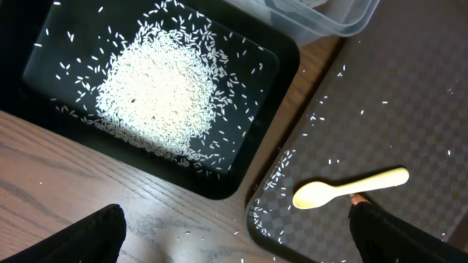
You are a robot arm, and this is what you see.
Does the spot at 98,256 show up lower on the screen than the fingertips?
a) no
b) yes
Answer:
b)
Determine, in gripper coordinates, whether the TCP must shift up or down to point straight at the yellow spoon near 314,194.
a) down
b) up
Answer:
a)
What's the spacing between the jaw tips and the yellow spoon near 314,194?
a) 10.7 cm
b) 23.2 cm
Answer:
b)
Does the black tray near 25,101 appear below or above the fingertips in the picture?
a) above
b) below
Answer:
a)
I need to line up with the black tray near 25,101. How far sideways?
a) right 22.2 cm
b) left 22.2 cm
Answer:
b)
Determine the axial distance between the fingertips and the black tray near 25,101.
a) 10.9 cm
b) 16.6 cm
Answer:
b)
